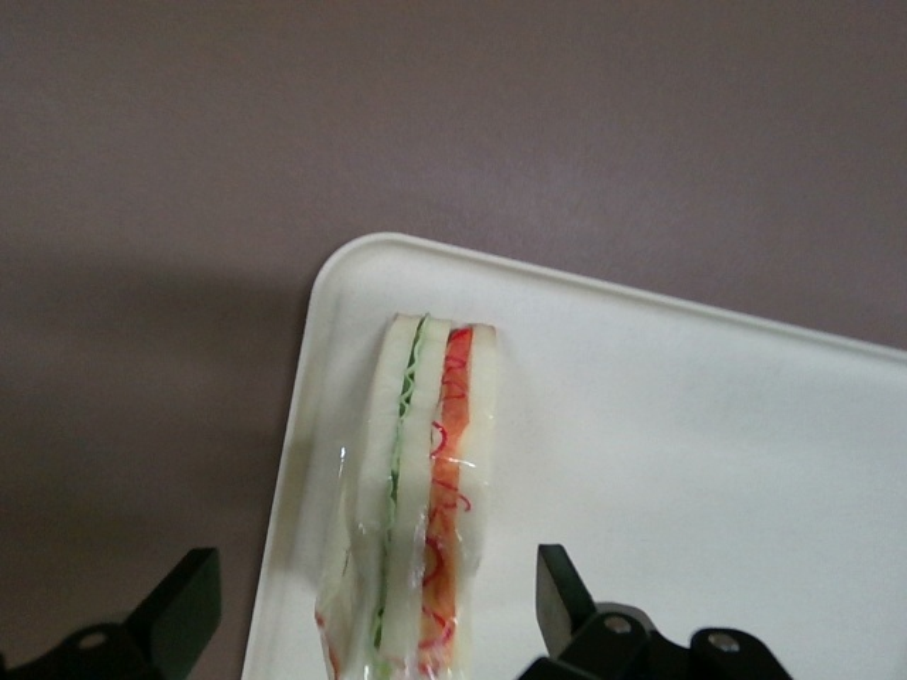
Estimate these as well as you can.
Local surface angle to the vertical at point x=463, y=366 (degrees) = 41°
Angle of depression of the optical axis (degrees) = 81°
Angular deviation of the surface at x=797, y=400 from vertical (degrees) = 89°
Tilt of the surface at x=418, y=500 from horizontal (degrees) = 29°
